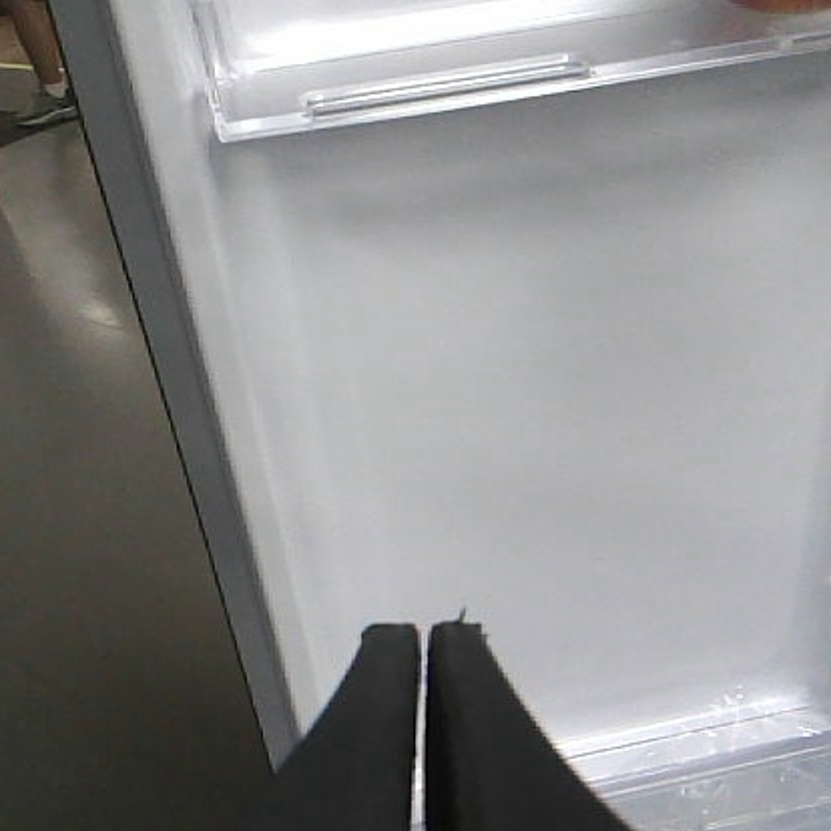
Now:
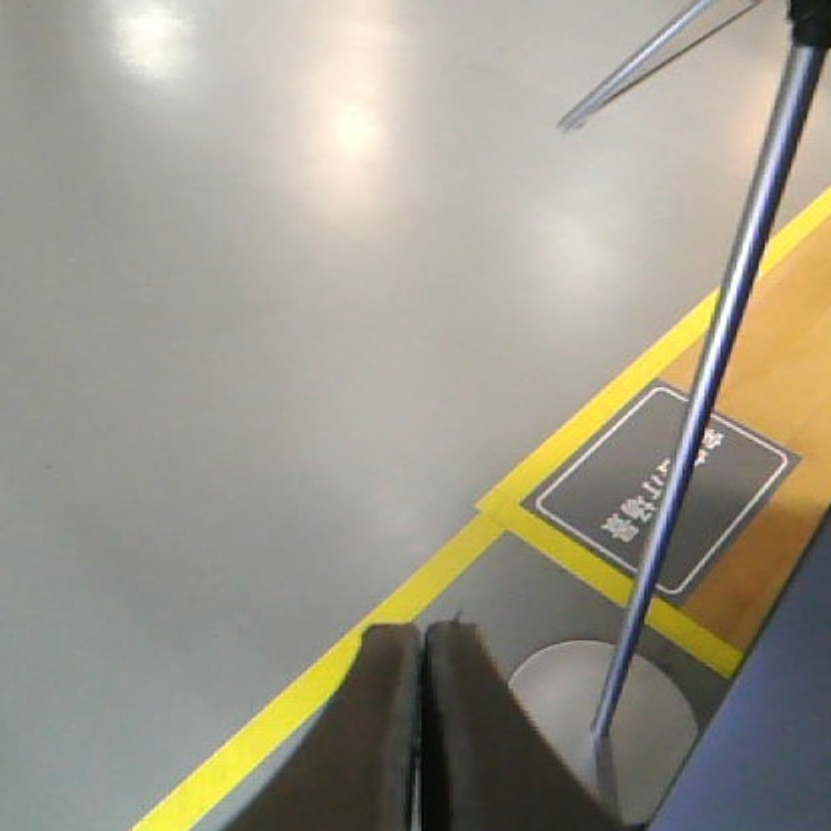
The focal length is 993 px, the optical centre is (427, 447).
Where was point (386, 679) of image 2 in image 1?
on the gripper
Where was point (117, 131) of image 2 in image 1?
[104, 358]
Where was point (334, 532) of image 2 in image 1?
hidden
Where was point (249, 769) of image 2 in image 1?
out of view
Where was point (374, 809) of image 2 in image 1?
on the gripper
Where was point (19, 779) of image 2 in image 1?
out of view
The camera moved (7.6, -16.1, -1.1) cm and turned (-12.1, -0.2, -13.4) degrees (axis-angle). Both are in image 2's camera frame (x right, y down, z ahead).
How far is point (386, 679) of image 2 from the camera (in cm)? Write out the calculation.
In image 1: it moves with the camera, so can't triangulate
Estimated depth ≈ 10.1 cm
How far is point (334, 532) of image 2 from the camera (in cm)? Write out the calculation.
In image 1: hidden, so can't triangulate
Estimated depth ≈ 154.9 cm
